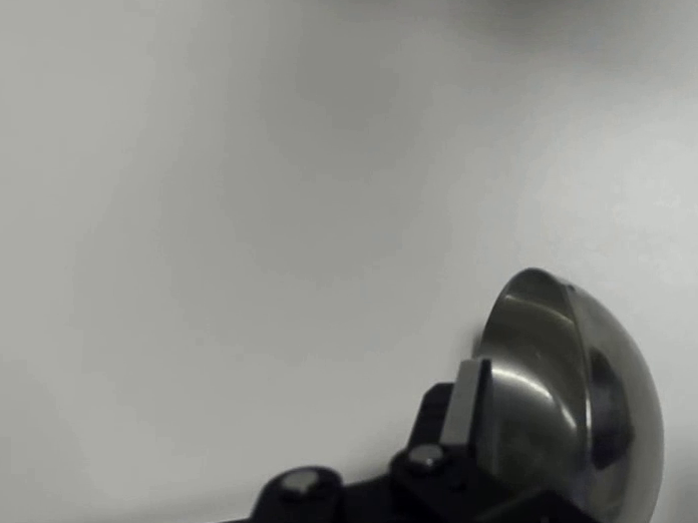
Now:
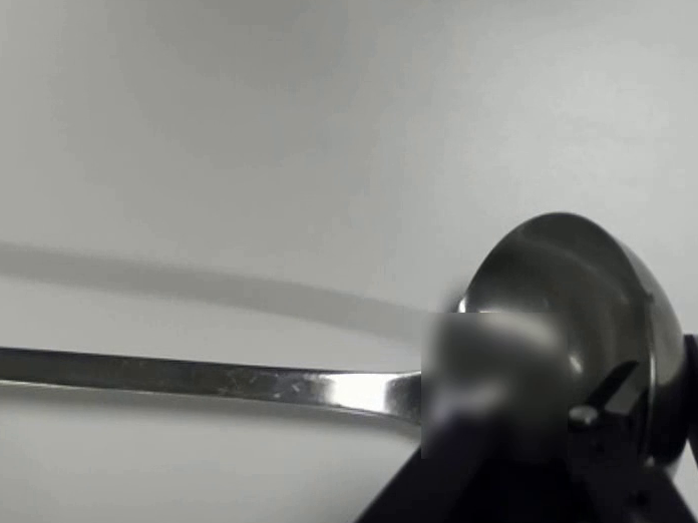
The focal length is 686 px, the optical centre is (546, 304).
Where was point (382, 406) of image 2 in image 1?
hidden
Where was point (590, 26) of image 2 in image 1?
[656, 140]
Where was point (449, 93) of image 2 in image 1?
[519, 208]
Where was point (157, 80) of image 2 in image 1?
[253, 202]
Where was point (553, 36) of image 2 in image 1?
[620, 151]
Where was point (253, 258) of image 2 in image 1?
[331, 368]
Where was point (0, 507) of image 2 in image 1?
out of view
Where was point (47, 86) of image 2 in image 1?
[157, 209]
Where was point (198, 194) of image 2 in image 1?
[283, 307]
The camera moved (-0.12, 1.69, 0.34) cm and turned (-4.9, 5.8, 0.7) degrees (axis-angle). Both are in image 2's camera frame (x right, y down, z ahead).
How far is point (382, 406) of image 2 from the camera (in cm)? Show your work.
Match in image 1: hidden, so can't triangulate
Depth by eye ≈ 20.8 cm
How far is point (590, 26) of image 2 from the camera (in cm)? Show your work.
Match in image 1: (656, 140)
Lens distortion: small
With the camera's turn undone = (656, 140) rotated by (4.9, -5.8, -0.7) degrees = (585, 78)
Disparity in y = 78 - 26 = 52 px
Pixels from centre = 78 - 304 = -226 px
Depth = (focal length * move down - pixels from centre * move ahead) / disparity = (686 * 1.69 - (-226) * 0.34) / 52 = (1159.34 - (-76.84)) / 52 = 1236.18 / 52 = 23.8 cm
